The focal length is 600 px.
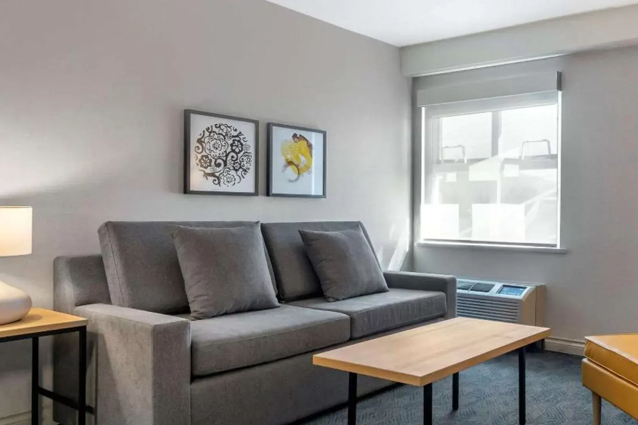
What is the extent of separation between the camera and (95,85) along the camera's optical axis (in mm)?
3254

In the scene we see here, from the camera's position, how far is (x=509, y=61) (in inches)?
172

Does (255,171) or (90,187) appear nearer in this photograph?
(90,187)

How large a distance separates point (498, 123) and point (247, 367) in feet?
9.65

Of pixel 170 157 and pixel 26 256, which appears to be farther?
pixel 170 157

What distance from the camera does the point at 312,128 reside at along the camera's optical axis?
169 inches

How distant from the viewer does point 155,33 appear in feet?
11.5

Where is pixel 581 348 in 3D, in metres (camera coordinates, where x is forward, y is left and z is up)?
(4.01, -1.88, -0.98)

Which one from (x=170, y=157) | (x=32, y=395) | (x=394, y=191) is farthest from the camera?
(x=394, y=191)

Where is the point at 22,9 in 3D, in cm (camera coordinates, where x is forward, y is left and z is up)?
(303, 131, 91)

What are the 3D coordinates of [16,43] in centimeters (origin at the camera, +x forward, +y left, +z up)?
(301, 133, 75)

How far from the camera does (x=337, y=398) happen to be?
301 cm

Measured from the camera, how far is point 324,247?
3735 millimetres

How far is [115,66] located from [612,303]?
11.1ft

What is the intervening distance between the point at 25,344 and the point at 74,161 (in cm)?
90

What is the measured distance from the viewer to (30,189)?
3019 mm

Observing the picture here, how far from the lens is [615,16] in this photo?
374 cm

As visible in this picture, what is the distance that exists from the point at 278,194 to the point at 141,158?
94 cm

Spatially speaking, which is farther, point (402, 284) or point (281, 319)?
point (402, 284)

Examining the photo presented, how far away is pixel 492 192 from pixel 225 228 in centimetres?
227

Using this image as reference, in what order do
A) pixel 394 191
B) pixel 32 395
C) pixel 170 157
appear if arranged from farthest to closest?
1. pixel 394 191
2. pixel 170 157
3. pixel 32 395

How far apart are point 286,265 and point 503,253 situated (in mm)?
1795

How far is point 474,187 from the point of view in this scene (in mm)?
4724
